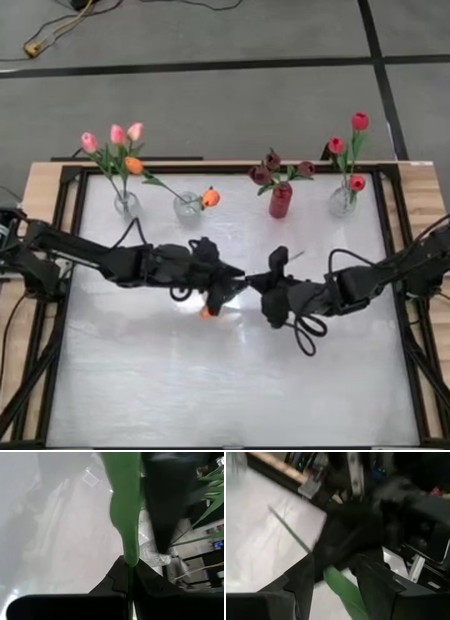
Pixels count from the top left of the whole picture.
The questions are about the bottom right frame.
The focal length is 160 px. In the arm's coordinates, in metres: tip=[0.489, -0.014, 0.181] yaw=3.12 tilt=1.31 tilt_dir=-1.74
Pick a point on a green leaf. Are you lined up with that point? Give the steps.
Green leaf: at (344, 591)
Going straight down, the gripper lands at: (323, 575)
Error right in the picture ≈ 0.012 m
Error up in the picture ≈ -0.014 m
Picture right, in the arm's axes = (cos(yaw), sin(yaw)) = (cos(3.12), sin(3.12)) = (-1.000, 0.022)
Picture up, in the arm's axes = (-sin(yaw), cos(yaw)) = (-0.022, -1.000)
Move = error right · picture right + error up · picture up = 0.012 · (-1.000, 0.022) + (-0.014) · (-0.022, -1.000) = (-0.012, 0.014) m
Goal = tip + move = (0.489, -0.014) + (-0.012, 0.014) = (0.477, 0.000) m
Length of the move = √((-0.012)² + 0.014²) = 0.018 m
Lined up (within 0.02 m)? 0.018 < 0.02, so yes
